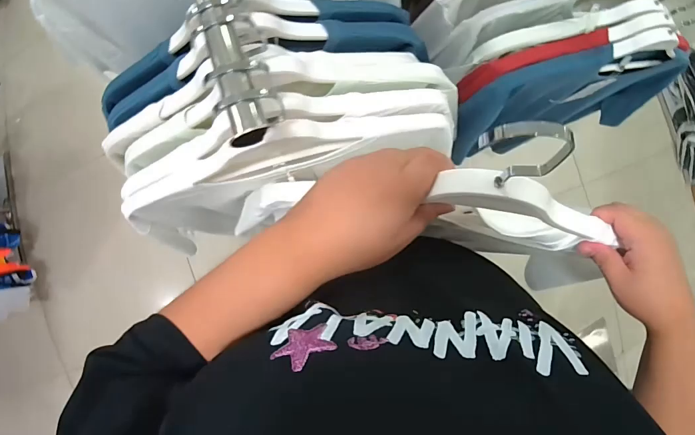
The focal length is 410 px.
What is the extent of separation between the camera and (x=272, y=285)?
0.309 metres

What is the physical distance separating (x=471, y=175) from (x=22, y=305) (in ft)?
5.650

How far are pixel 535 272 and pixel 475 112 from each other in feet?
0.878

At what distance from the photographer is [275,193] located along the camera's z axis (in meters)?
0.433

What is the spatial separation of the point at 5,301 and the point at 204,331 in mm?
1466

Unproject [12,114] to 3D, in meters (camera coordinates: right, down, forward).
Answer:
(-1.799, -0.582, 1.604)

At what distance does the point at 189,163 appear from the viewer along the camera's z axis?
0.432m

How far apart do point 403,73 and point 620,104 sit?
62.1 cm

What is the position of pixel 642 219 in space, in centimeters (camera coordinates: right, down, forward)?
(26.7, -0.2, 30.3)

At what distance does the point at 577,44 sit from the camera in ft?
1.514

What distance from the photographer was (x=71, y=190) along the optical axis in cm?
157.9

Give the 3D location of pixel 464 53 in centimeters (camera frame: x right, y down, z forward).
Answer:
(17.6, -25.1, 57.4)

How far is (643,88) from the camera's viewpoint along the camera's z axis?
66.6cm

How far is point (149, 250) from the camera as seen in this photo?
1.541 m

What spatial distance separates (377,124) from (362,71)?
63mm

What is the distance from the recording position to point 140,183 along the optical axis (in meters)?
0.474

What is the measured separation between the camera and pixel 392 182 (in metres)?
0.306
